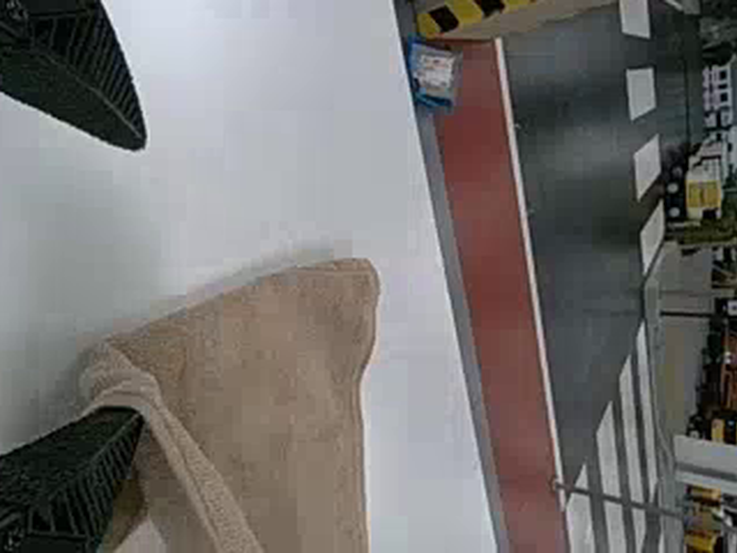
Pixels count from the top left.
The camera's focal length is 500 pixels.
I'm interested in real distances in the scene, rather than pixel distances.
Operator: Checking: how far is the point at [392, 402] from the point at [572, 337]? Answer in a sentence.
Robot: Between the point at [392, 402] and the point at [572, 337], the distance is 3.61 meters.
Operator: Checking: how far is the point at [675, 342] from the point at [565, 505]? Answer in a sentence.
Robot: Between the point at [675, 342] and the point at [565, 505], the distance is 5.27 meters.
Operator: Checking: how far is the point at [696, 84] from the point at [666, 74]? Answer in a sentence.
Robot: Between the point at [696, 84] and the point at [666, 74], the distance is 4.21 meters.
